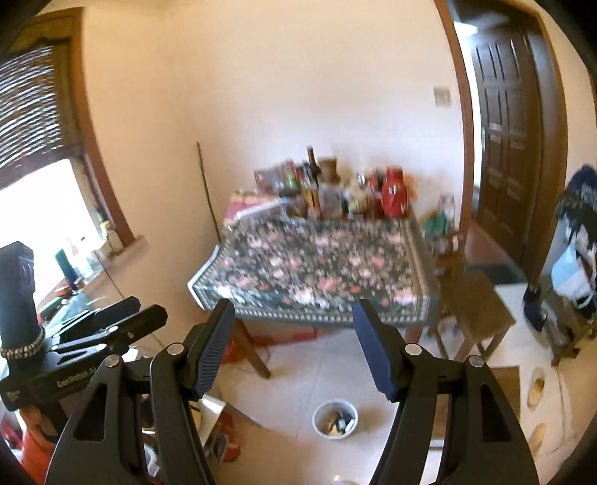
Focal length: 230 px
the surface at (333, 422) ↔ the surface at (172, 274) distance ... 108.8 centimetres
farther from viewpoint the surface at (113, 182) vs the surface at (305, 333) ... The surface at (305, 333)
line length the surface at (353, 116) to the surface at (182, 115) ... 97.4 centimetres
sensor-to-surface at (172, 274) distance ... 113.4 centimetres
